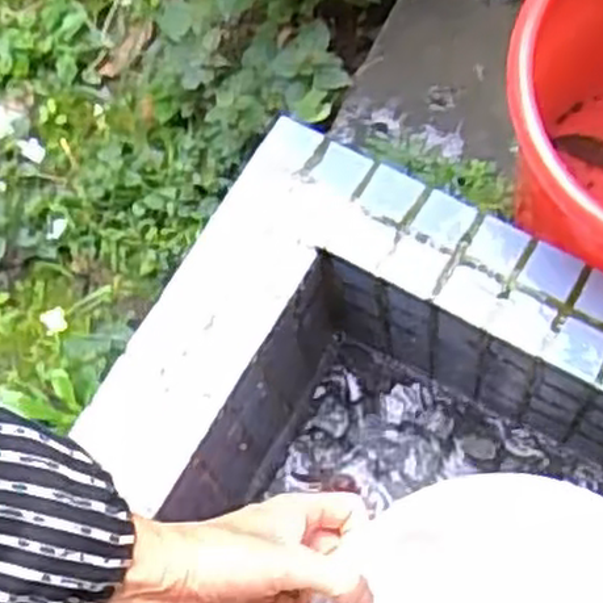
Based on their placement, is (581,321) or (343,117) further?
(343,117)

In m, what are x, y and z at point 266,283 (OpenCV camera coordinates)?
(-0.028, -0.014, 0.775)

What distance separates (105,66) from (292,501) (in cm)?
88.1

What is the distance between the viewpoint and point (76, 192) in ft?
3.77

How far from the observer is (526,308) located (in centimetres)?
74.6

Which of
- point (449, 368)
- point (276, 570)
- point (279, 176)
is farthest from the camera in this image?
point (449, 368)

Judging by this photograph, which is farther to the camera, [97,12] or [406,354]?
[97,12]

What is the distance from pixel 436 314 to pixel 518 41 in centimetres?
22.3

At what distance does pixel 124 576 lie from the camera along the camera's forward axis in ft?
1.37

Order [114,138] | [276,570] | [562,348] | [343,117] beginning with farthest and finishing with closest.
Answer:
[114,138]
[343,117]
[562,348]
[276,570]

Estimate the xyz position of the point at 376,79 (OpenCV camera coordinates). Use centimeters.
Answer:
(8.3, -23.8, 102.8)

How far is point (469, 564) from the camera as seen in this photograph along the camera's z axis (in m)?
0.50

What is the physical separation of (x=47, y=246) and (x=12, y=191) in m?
0.10

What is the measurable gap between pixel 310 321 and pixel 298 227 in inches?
3.91

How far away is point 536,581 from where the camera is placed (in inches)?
19.79

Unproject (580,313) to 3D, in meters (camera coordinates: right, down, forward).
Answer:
(0.227, 0.009, 0.738)

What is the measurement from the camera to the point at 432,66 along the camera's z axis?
1009 millimetres

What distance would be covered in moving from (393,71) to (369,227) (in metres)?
0.30

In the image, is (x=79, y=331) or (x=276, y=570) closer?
(x=276, y=570)

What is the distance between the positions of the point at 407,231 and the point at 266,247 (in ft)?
0.39

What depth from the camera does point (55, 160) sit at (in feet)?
3.92

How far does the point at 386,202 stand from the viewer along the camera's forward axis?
2.596 feet

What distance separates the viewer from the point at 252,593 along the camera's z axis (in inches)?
17.12
